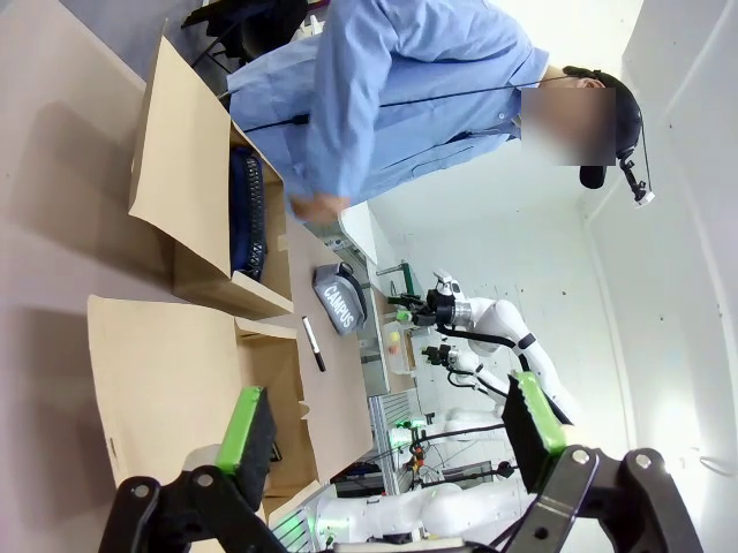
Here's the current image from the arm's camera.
**Which of these two is further from the camera: the spot at column 556, row 313, the spot at column 601, row 66? Reply in plain English.**
Comparing how far the spot at column 556, row 313 and the spot at column 601, row 66 are from the camera, the farther is the spot at column 556, row 313.

**Which of these two is further from the camera: the spot at column 188, row 114, the spot at column 329, row 517? Reply in plain English.**
Comparing how far the spot at column 188, row 114 and the spot at column 329, row 517 are from the camera, the farther is the spot at column 329, row 517.

**Which of these two is further from the camera: the spot at column 570, row 266, the spot at column 660, row 421? Reply in plain English.**
Comparing how far the spot at column 570, row 266 and the spot at column 660, row 421 are from the camera, the farther is the spot at column 570, row 266.

**distance the spot at column 660, row 421 and the spot at column 458, row 494
In centimeters, please. Reply in plain English.**
The Euclidean distance from the spot at column 660, row 421 to the spot at column 458, row 494 measures 253 cm.

**Please report the distance between the lens and the spot at column 458, row 494. In centimeters, please. Reply in plain English.**
In camera coordinates, the spot at column 458, row 494 has a depth of 95 cm.

**In three-dimensional space, how far apart are the spot at column 570, row 266 and the spot at column 329, row 517 in centimeters? Reply in plain English.**
The distance from the spot at column 570, row 266 to the spot at column 329, row 517 is 329 cm.

**Could you work out the distance between the spot at column 601, row 66 and the spot at column 556, row 313 in centimeters? Reply in plain English.**
The actual distance between the spot at column 601, row 66 and the spot at column 556, row 313 is close to 208 cm.

